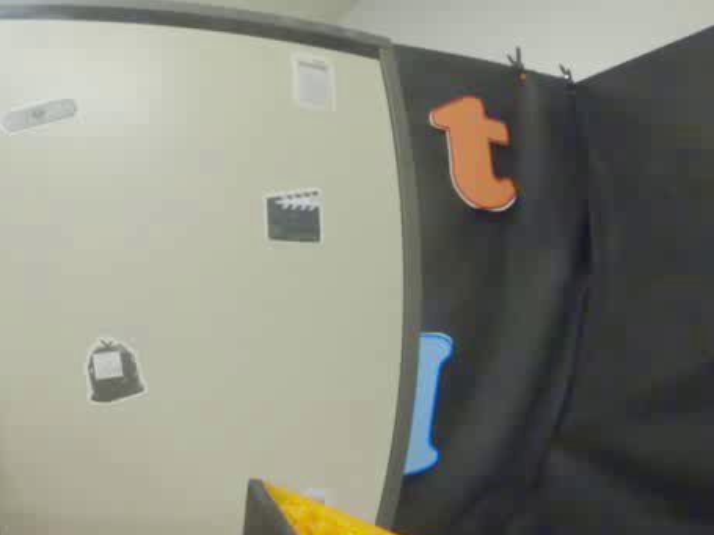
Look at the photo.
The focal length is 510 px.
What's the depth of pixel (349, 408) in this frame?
37.3 cm.

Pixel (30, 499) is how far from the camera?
25.5 cm.

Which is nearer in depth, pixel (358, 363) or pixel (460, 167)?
Pixel (358, 363).

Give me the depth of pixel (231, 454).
32.7 cm.

